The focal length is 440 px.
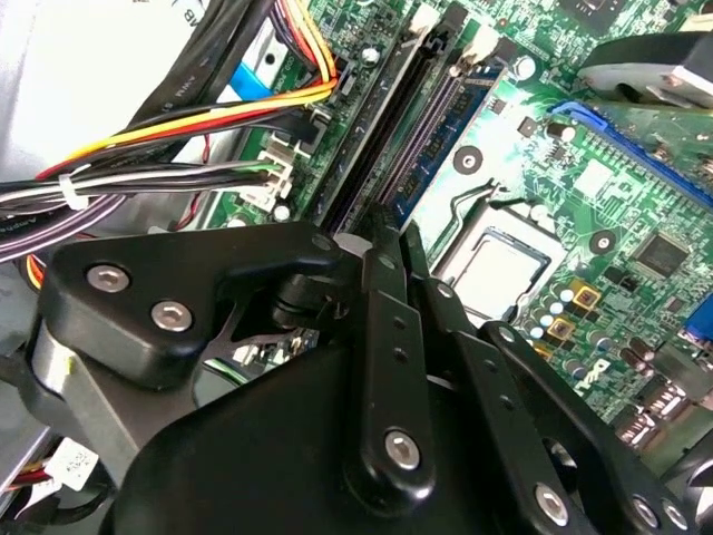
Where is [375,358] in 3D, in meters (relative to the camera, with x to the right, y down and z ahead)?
(0.004, 0.017, 0.081)

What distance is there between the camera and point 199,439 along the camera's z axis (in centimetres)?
6.0

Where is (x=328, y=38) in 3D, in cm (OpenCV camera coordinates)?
(-1.0, -8.0, 15.6)

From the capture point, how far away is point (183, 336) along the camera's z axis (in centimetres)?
7.1

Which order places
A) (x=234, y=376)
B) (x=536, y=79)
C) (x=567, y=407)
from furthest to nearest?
(x=234, y=376) > (x=536, y=79) > (x=567, y=407)

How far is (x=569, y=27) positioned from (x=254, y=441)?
175 millimetres

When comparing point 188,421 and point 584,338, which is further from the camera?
point 584,338

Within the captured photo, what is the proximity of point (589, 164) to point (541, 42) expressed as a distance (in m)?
0.05

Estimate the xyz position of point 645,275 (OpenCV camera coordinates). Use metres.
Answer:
(0.137, 0.006, 0.206)

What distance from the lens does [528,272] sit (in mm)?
194

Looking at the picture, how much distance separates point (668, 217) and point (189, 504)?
0.719 feet

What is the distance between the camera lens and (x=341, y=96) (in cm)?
16.4

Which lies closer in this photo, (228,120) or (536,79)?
(228,120)

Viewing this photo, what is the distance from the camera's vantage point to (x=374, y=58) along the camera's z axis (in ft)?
0.49

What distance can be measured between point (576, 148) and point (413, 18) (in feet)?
0.29

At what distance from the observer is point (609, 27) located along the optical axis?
160 mm

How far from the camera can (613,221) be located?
0.633 ft

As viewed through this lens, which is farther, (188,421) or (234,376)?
(234,376)

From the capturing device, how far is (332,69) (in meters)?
0.13

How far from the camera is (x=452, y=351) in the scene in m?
0.10

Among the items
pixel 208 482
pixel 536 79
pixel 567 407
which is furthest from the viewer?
pixel 536 79

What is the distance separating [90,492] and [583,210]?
0.753 ft
